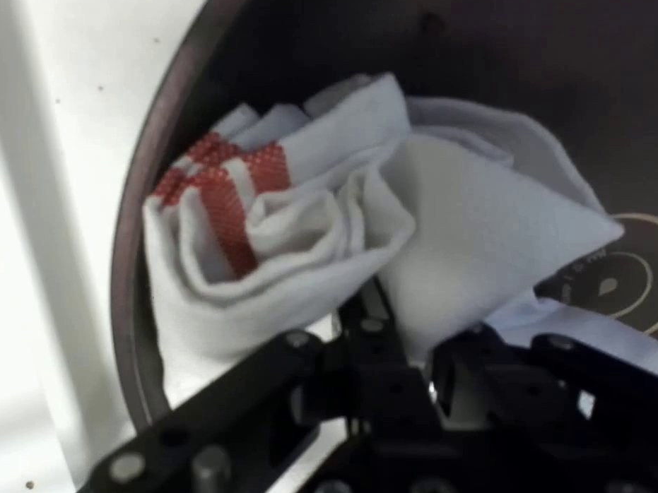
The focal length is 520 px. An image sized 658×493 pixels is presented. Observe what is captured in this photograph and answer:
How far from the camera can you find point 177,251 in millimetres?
143

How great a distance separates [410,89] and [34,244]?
0.451 feet

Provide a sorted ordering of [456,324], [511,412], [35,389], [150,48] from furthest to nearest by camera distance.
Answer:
[35,389] > [150,48] > [456,324] > [511,412]

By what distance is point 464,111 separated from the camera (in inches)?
6.33

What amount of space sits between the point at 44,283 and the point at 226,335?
8.4 centimetres

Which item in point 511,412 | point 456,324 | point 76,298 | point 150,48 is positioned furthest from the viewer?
point 76,298

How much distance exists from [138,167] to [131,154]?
2.2 centimetres

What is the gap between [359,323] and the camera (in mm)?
132

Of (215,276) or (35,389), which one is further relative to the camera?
(35,389)

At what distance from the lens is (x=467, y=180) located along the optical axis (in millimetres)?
137

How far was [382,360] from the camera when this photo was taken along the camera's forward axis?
0.112m

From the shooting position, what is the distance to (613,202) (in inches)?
7.54

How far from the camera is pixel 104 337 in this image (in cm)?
21.0

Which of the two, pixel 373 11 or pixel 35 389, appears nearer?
pixel 373 11

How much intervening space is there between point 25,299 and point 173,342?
0.070 metres

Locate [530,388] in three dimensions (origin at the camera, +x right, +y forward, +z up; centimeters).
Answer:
(3.8, 10.2, -2.7)

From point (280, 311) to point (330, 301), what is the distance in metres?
0.014

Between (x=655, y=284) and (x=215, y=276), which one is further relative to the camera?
(x=655, y=284)

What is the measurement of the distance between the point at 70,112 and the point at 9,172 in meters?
0.028

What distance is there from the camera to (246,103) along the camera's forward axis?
0.536ft

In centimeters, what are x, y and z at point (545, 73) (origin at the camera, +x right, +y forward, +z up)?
(6.8, 16.8, 5.4)

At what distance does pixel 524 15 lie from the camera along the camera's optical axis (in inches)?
6.22

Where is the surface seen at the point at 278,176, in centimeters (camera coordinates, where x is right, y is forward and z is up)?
(-1.4, 14.5, 2.0)
